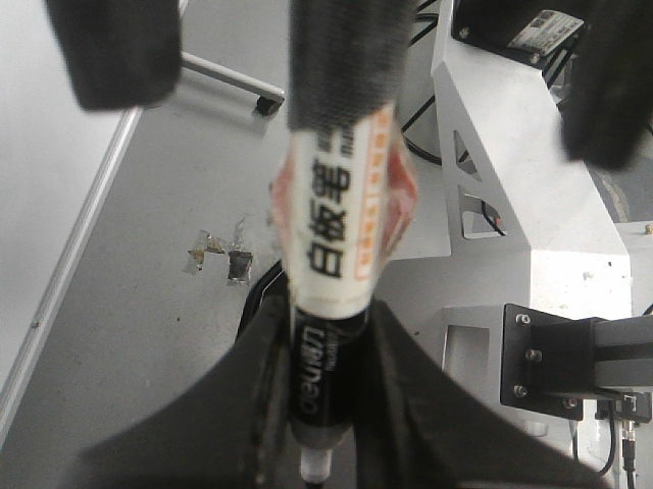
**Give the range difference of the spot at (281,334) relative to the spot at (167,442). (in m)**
0.04 metres.

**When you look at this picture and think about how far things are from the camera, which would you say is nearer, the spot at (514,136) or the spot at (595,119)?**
The spot at (595,119).

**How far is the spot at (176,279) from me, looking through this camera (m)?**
1.08 metres.

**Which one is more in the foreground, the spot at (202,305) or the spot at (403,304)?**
The spot at (403,304).

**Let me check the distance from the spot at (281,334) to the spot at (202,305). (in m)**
1.02 metres.

